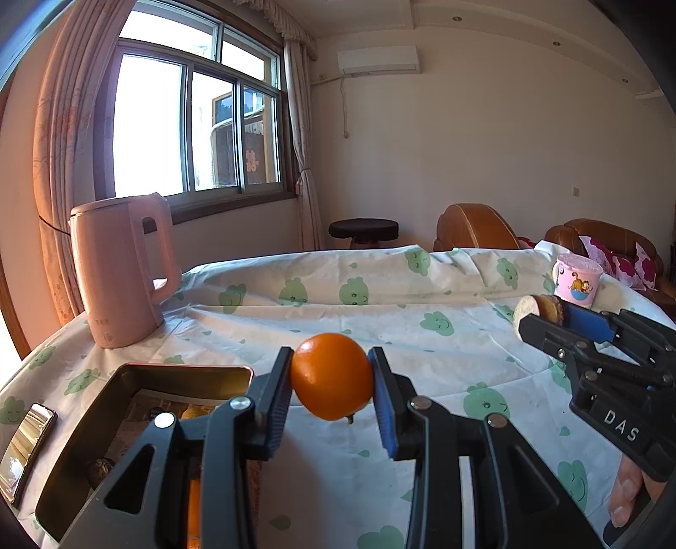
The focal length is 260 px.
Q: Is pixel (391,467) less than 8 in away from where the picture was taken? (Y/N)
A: Y
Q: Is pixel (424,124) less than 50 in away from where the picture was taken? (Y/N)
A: N
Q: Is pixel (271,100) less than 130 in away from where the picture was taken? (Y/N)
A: Y
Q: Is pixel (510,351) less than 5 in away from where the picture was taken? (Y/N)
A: N
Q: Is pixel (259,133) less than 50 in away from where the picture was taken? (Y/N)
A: N
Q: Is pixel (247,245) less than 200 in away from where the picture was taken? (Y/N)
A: Y
